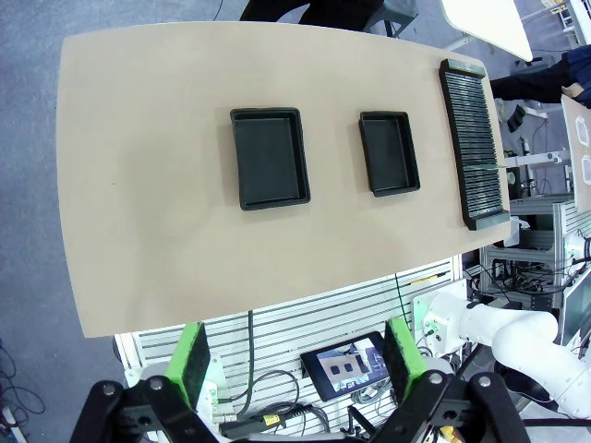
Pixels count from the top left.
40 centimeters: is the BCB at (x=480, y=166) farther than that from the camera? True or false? True
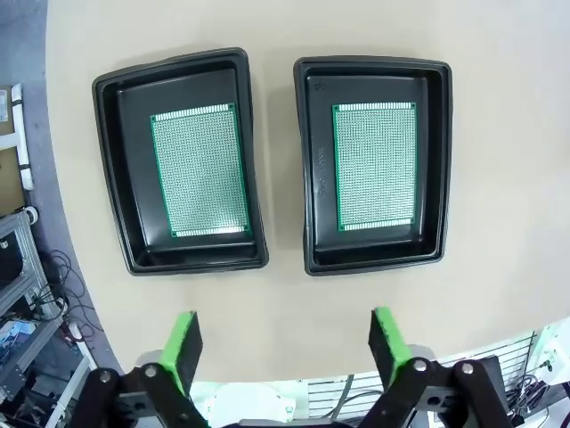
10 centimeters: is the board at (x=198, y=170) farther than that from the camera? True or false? True
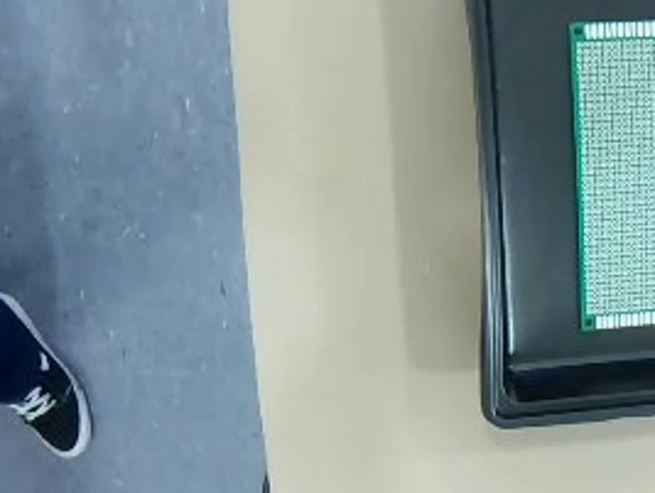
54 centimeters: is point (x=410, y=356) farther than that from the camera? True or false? False
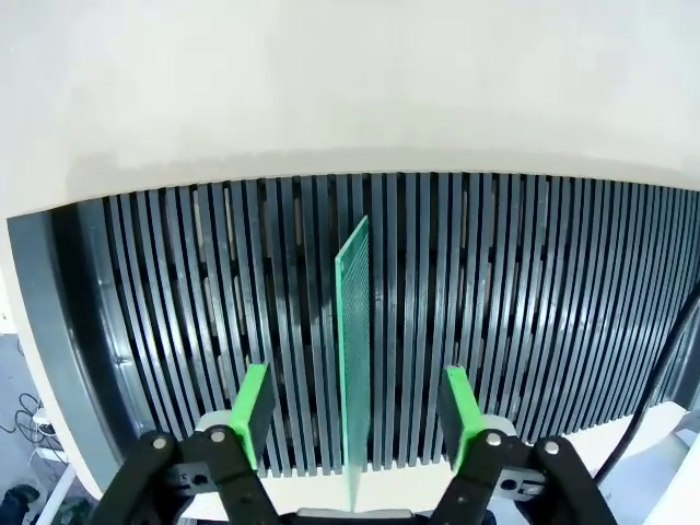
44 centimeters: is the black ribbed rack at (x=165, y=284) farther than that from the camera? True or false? False
